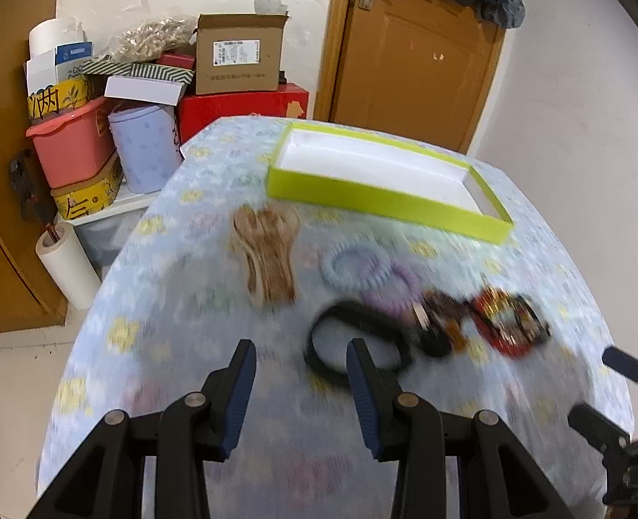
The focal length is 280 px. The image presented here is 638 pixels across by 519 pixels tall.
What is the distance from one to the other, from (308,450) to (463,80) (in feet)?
4.795

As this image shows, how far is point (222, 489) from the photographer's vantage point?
96 millimetres

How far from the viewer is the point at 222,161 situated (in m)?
0.311

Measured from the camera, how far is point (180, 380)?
13.3 centimetres

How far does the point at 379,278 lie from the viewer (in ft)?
0.701

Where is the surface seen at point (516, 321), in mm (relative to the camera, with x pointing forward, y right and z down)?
(191, 170, 50)

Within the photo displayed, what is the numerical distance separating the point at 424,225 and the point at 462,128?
1.307 meters

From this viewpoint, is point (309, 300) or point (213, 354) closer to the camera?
point (213, 354)

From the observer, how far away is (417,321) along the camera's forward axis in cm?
17.4

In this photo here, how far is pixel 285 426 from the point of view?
0.417 feet

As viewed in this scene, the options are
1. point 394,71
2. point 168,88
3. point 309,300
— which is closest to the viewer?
point 309,300

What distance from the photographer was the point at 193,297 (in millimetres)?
174

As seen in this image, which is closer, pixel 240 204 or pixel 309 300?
pixel 309 300

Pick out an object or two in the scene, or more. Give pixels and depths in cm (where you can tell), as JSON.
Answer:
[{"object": "paper roll", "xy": [67, 264], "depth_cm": 52.4}, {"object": "pink tub", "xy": [73, 144]}, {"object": "black wristband", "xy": [341, 347]}]

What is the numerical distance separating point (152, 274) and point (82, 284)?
699 millimetres

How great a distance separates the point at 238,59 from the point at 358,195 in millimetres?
665

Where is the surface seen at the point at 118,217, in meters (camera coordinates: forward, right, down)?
(0.652, -0.577, -0.130)

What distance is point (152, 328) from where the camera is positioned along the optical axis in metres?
0.151
